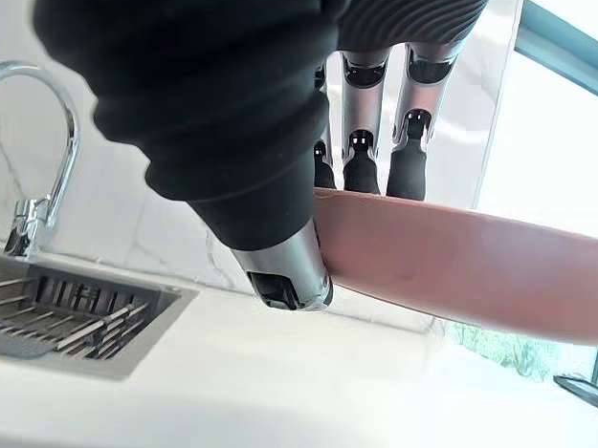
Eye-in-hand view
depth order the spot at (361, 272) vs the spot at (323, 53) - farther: the spot at (361, 272)
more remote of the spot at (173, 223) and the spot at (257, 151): the spot at (173, 223)
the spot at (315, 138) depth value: 5.5 cm
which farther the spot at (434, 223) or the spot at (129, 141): the spot at (434, 223)
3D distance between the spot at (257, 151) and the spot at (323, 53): 1.9 cm
